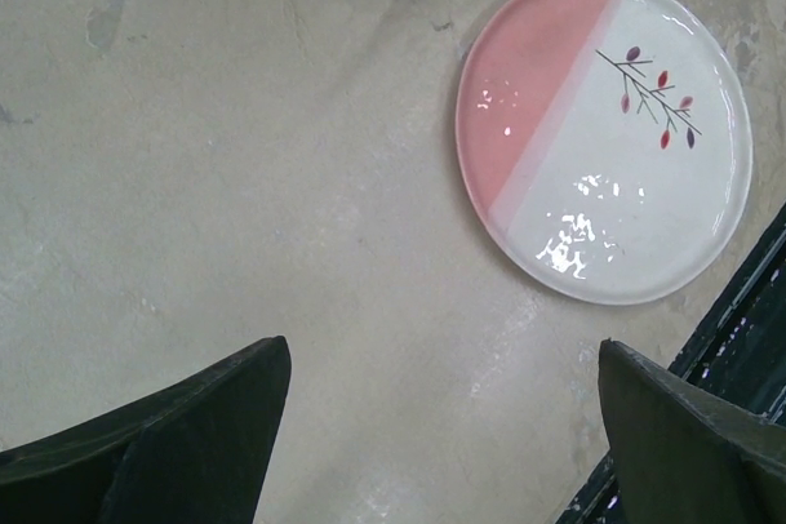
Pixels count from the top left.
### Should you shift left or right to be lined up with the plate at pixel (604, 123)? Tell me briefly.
Right, judging by the image.

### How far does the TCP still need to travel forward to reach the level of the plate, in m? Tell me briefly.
Roughly 0.220 m.

